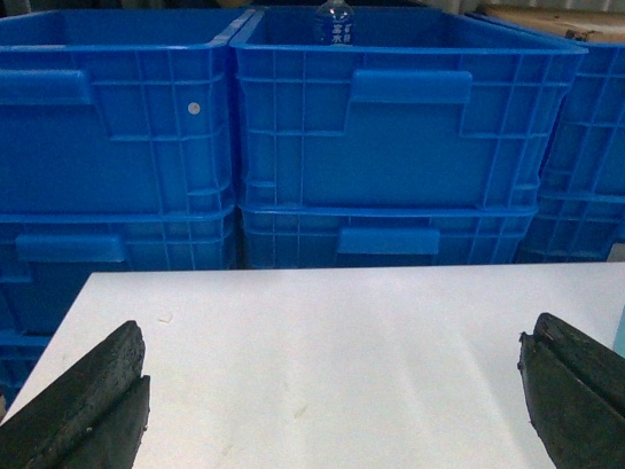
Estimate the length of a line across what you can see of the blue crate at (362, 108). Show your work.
True size: about 29.8 cm
Endpoints: (242, 108), (557, 108)
Size in the image = 557 - 242 = 315 px
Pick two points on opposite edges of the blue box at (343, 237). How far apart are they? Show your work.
True size: about 29.9 cm
Endpoints: (245, 237), (521, 237)
Size in the image = 521 - 245 = 276 px
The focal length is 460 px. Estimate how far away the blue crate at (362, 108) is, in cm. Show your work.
Distance = focal length * true size / size in the image = 460 * 29.8 / 315 = 43.5 cm
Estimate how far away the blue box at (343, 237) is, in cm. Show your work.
Distance = focal length * true size / size in the image = 460 * 29.9 / 276 = 49.8 cm
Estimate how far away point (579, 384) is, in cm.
8.4
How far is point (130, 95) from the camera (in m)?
0.391
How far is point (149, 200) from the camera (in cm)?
44.5
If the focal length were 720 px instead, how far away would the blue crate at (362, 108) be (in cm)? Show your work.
Distance = focal length * true size / size in the image = 720 * 29.8 / 315 = 68.1 cm
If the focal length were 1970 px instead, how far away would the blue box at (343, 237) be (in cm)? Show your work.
Distance = focal length * true size / size in the image = 1970 * 29.9 / 276 = 213.4 cm
